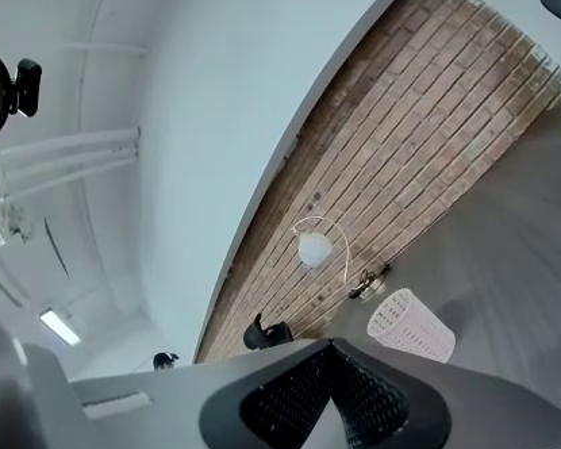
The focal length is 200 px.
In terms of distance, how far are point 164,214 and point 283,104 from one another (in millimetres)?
1309

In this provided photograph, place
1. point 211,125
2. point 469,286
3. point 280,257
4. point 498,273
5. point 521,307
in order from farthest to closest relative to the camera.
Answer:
point 280,257 → point 211,125 → point 469,286 → point 498,273 → point 521,307

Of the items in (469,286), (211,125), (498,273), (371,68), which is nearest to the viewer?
(498,273)

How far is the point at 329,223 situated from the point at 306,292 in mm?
459

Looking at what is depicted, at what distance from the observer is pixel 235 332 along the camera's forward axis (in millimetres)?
1872

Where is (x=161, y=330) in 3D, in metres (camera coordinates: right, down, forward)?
(-1.843, 1.508, 2.760)

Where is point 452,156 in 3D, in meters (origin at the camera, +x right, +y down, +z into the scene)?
(0.568, -0.253, 0.523)

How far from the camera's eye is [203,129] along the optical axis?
3.421ft

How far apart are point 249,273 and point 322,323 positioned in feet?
1.929

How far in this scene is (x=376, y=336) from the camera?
21.2 centimetres

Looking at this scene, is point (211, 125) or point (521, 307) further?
point (211, 125)

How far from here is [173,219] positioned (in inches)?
59.49

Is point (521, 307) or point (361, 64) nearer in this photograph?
point (521, 307)

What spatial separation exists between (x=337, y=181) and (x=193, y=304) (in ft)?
5.562

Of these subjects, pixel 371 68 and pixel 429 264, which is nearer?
pixel 429 264

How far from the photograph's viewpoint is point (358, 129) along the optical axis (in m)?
0.710

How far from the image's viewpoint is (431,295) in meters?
0.312

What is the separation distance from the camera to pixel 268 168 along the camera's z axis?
0.883 metres

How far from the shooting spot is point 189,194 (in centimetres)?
127.2

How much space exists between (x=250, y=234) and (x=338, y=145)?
2.398 ft

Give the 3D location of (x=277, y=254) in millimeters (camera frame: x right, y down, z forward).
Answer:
(-18, 172, 1169)

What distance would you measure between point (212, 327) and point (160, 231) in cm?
120.6

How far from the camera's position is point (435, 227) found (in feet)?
1.844
